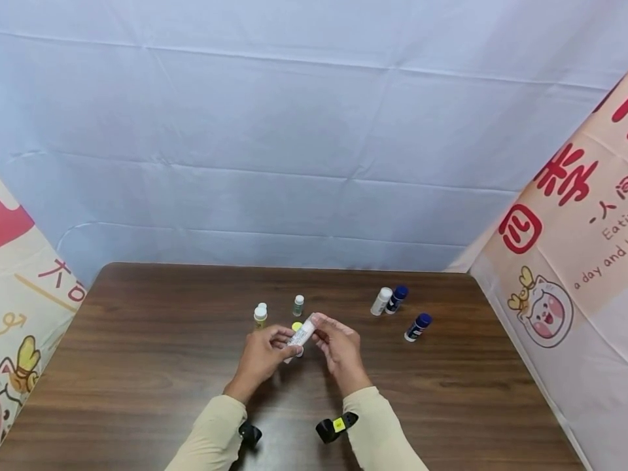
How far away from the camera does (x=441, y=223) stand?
2.419 ft

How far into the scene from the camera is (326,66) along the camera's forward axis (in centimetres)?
45.4

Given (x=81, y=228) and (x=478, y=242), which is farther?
(x=478, y=242)

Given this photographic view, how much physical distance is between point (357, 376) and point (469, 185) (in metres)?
0.45

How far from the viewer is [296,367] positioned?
0.66 metres

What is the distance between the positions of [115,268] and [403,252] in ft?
2.49

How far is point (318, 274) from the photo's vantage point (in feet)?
2.85

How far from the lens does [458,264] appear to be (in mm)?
886

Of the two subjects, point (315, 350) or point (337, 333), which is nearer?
point (337, 333)

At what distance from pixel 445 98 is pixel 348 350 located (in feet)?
1.51

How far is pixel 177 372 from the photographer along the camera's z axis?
616mm

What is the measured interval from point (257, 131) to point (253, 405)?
1.866ft

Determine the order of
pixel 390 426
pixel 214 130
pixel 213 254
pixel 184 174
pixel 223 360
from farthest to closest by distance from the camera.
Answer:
pixel 213 254 > pixel 223 360 > pixel 184 174 > pixel 214 130 > pixel 390 426

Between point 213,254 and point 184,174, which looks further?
point 213,254

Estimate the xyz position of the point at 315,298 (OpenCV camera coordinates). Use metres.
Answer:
(0.002, 0.176, 0.789)

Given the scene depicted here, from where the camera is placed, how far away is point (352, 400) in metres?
0.47

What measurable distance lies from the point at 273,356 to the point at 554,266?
0.54 meters

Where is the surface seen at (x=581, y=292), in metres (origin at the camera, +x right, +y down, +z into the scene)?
(0.439, 0.106, 0.573)

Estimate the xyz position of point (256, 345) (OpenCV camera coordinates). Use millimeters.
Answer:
(-96, 202, 512)

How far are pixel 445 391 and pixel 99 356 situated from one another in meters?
0.72

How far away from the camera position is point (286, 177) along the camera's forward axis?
600 millimetres

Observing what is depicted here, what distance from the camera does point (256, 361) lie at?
497 millimetres

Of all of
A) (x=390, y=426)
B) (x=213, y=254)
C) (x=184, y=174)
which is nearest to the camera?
(x=390, y=426)
